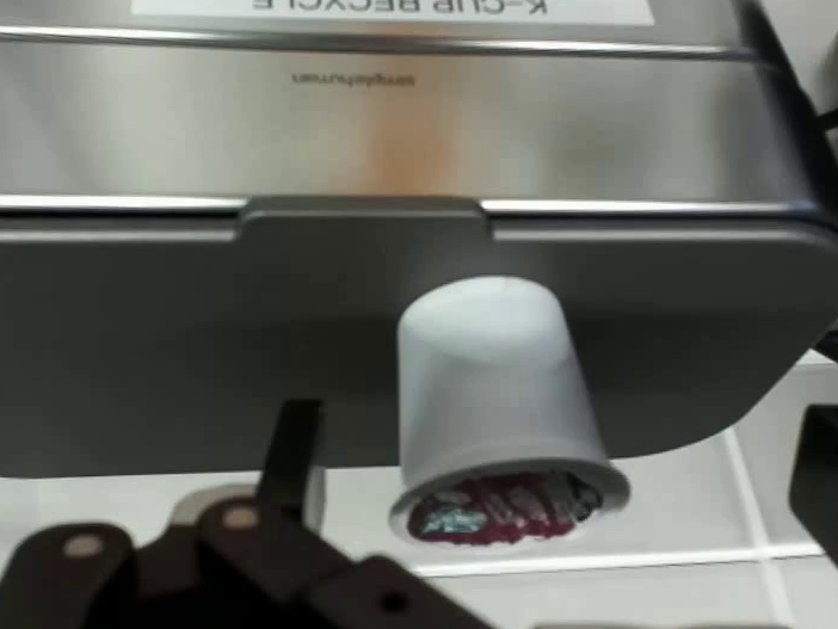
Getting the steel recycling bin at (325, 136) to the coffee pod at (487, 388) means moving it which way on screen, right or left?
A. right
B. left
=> A. right
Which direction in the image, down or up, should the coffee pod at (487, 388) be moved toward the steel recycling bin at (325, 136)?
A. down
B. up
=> B. up
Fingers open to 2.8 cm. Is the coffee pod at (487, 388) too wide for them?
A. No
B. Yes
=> B. Yes
